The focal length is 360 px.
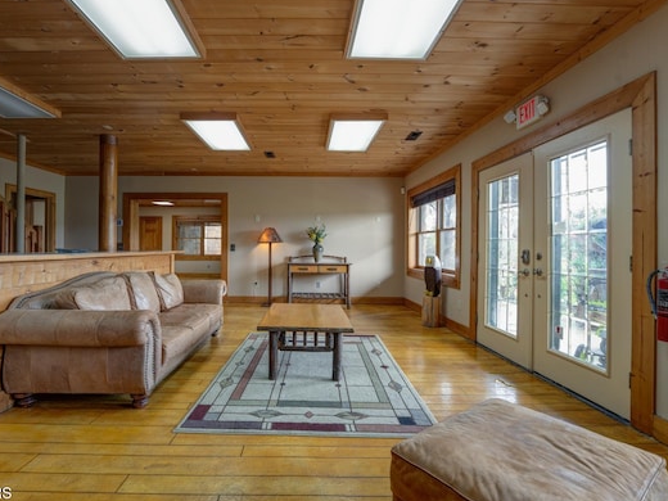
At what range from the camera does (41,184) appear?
5.62 metres

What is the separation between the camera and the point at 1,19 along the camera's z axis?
6.44ft

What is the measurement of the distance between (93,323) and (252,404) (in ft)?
3.69

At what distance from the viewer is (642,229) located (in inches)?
85.5

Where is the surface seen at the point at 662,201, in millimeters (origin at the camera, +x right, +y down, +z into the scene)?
(1768, -271, 2072)

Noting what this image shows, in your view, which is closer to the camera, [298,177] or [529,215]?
[529,215]

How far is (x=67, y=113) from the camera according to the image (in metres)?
3.42

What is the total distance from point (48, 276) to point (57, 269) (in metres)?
0.13

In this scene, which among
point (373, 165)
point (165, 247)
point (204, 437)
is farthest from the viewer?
point (165, 247)

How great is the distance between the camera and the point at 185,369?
3.00 m

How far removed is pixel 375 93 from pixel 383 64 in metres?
0.48

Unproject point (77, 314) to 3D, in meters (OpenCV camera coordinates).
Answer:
(-1.61, 0.40, 2.13)

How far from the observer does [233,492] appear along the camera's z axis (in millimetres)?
1541

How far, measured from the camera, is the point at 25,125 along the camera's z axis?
12.2 ft

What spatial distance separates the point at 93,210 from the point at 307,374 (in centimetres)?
559

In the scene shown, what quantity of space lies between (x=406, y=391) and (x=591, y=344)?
1299 mm

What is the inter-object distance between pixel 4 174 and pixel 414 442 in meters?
6.59

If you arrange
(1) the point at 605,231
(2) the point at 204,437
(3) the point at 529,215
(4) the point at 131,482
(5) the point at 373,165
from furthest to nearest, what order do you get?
(5) the point at 373,165 > (3) the point at 529,215 > (1) the point at 605,231 > (2) the point at 204,437 > (4) the point at 131,482

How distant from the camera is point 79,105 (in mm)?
3249

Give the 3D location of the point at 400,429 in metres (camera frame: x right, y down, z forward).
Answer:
(0.37, 1.04, 2.13)

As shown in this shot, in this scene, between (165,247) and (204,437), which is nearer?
(204,437)

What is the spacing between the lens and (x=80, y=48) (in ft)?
7.47
